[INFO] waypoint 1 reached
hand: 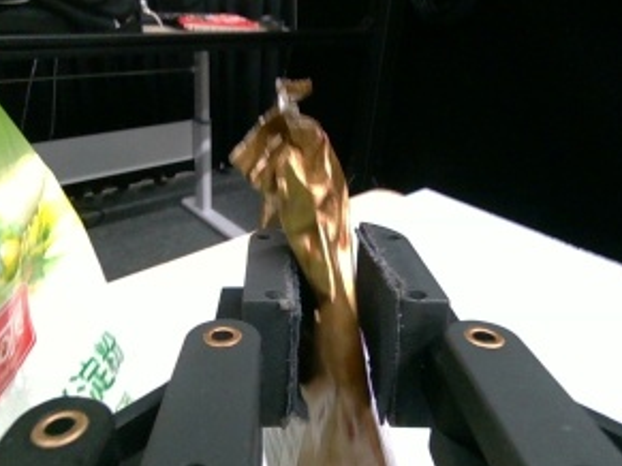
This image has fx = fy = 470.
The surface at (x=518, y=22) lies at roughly 4 ft from the camera.
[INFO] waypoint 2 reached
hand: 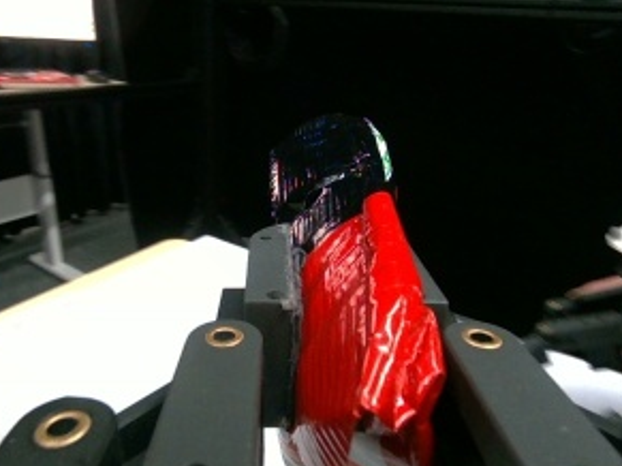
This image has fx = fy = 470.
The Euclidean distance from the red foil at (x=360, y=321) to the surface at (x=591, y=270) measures 4 ft.
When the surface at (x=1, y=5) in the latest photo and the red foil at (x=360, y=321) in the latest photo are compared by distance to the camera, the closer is the red foil at (x=360, y=321) in the latest photo.
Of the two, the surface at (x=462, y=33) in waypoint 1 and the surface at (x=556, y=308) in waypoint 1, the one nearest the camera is the surface at (x=556, y=308) in waypoint 1.
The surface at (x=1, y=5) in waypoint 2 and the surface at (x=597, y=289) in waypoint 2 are 6 ft apart.
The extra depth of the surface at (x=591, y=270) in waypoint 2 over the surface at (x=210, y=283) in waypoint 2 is 2 ft.
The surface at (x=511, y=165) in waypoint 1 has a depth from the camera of 4 ft.
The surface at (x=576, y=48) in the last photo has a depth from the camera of 3 ft.
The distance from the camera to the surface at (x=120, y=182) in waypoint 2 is 8 ft.
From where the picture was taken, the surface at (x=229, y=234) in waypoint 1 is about 6 ft away.
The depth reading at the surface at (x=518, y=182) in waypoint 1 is 4 ft.
